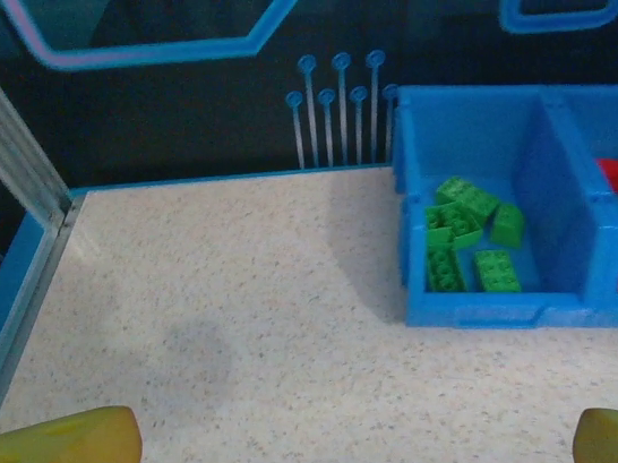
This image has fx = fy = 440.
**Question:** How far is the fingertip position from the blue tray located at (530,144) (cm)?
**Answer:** around 44.4 cm

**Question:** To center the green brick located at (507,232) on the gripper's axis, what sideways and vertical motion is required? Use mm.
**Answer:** 153 mm to the right, then 94 mm down

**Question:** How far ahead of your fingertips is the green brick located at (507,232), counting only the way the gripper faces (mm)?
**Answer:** around 347 mm

